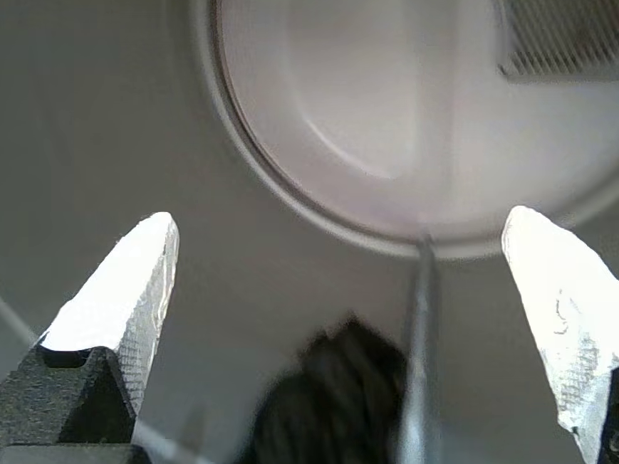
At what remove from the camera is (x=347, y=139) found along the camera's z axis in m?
0.706

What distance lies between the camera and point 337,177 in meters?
0.732

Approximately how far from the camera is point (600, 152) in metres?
0.623

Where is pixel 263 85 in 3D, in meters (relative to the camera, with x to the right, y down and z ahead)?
(-0.066, -0.211, 0.676)

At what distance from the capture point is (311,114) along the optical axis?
2.282ft

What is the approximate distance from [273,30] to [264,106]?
10.4 cm

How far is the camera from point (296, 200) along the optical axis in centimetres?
72.4

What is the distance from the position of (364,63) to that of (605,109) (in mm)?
315

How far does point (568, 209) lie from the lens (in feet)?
2.195

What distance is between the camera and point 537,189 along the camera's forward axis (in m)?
0.678

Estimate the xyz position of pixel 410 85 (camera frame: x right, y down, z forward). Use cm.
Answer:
(14.1, -20.5, 65.5)

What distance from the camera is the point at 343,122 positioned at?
0.696 metres

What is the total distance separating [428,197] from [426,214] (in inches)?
1.09

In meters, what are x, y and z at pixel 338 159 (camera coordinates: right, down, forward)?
(0.045, -0.111, 0.724)

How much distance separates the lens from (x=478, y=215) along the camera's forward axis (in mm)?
710
